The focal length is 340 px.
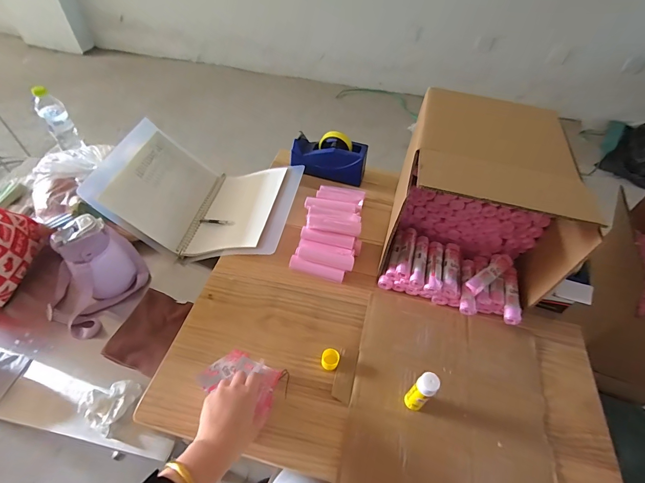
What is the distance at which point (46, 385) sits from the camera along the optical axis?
2.104ft

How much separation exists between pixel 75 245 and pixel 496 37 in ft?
7.43

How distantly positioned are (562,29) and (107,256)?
2.34 metres

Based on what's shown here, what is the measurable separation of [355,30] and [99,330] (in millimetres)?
2206

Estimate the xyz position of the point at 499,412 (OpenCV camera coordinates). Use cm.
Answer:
(30.2, 29.3, 58.6)

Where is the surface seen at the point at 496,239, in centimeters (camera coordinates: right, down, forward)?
(36.5, -0.4, 71.8)

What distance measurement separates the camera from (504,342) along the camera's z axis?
671 millimetres

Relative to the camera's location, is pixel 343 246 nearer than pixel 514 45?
Yes

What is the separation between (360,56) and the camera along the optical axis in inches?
87.40

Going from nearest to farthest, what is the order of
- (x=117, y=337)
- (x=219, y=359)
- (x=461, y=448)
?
(x=461, y=448) < (x=219, y=359) < (x=117, y=337)

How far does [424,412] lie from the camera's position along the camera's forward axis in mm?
579

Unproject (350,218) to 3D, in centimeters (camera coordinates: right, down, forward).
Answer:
(6.4, -5.1, 76.7)

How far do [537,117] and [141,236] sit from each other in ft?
3.04

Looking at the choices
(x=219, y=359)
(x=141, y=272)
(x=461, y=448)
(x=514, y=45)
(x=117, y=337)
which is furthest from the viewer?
(x=514, y=45)

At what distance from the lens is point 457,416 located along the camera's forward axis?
1.910 ft

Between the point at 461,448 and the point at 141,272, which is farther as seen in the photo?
the point at 141,272

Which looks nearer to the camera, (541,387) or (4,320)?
(541,387)

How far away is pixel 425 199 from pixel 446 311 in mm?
236

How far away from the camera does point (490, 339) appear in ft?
2.21

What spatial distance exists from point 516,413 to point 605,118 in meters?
2.28

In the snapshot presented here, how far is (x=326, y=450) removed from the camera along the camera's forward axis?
1.769ft

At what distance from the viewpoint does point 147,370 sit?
65.5 cm

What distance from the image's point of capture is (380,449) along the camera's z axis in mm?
542
